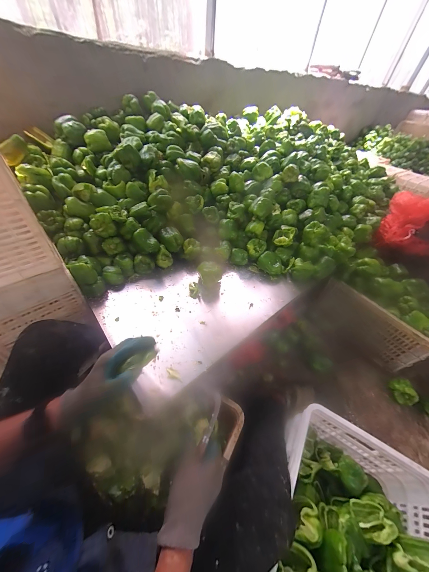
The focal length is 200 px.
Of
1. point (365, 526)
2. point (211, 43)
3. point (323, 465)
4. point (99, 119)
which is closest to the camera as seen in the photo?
point (365, 526)

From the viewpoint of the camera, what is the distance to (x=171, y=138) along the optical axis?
2.963 ft

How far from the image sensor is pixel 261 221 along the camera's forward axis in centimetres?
88.8

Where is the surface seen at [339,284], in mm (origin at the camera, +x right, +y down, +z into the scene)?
(635, -10, 998)

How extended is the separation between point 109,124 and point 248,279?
2.982ft

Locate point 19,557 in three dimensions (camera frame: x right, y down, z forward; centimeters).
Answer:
(-25.1, 34.9, 25.4)

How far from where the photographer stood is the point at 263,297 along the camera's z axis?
763 mm

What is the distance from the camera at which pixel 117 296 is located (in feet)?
2.364

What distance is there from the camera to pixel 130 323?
25.48 inches

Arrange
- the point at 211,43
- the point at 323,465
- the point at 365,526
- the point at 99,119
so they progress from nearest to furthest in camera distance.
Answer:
the point at 365,526, the point at 323,465, the point at 99,119, the point at 211,43

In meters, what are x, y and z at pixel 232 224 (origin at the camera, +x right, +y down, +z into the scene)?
(0.080, -0.273, 0.879)

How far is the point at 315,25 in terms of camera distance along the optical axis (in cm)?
149.0

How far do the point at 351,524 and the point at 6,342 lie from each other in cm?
106.9

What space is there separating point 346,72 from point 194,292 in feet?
8.577

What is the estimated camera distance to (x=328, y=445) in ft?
2.228

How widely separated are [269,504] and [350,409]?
0.755m

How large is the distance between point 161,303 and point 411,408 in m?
1.265

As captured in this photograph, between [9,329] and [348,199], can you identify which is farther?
[348,199]

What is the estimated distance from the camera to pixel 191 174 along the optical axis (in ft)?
2.862

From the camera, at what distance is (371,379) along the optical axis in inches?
40.15

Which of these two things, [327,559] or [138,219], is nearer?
[327,559]

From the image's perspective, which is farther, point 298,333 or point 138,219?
point 298,333

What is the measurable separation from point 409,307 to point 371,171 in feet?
3.813
